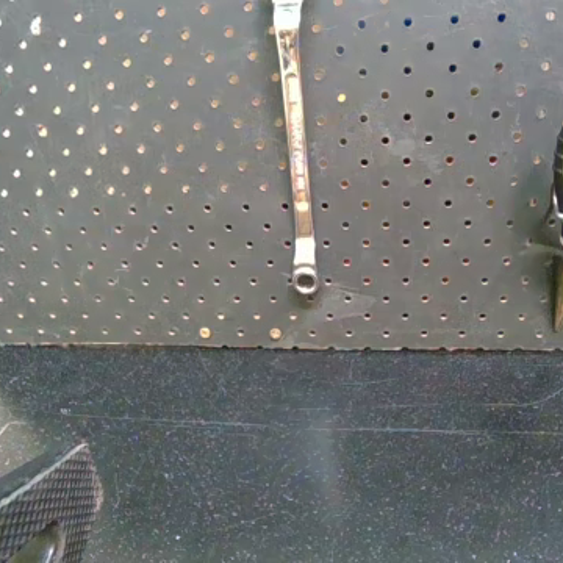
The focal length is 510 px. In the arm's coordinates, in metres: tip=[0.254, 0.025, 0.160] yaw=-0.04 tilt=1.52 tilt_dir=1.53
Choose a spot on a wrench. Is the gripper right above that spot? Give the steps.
Wrench: at (294, 149)
Where the gripper would land: below the picture
Gap right in the picture ≈ -0.037 m
Gap up in the picture ≈ 0.242 m
Picture right, in the arm's axes = (cos(yaw), sin(yaw)) = (cos(-0.04), sin(-0.04)) = (0.999, -0.040)
Picture up, in the arm's axes = (-sin(yaw), cos(yaw)) = (0.040, 0.999)
Move = gap right · picture right + gap up · picture up = -0.037 · (0.999, -0.040) + 0.242 · (0.040, 0.999) = (-0.027, 0.243) m
Target = tip + move = (0.254, 0.025) + (-0.027, 0.243) = (0.227, 0.268) m
Length of the move = √((-0.027)² + 0.243²) = 0.244 m
Lined up (within 0.02 m)? 0.244 ≥ 0.02, so no
